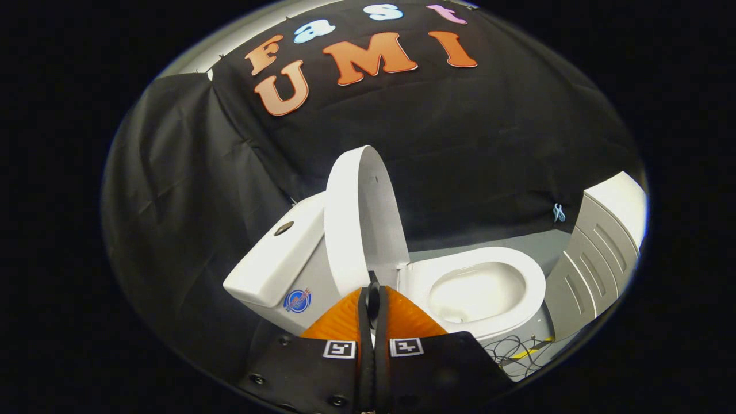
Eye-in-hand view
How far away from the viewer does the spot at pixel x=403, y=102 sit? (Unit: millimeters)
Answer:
727 mm
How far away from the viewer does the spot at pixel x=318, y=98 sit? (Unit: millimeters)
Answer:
758 mm
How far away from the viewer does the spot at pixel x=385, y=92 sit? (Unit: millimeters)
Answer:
708 mm
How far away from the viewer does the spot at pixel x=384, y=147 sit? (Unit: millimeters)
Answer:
891 mm
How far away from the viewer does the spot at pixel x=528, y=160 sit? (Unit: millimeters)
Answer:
751 mm
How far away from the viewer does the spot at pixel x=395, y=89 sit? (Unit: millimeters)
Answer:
691 mm
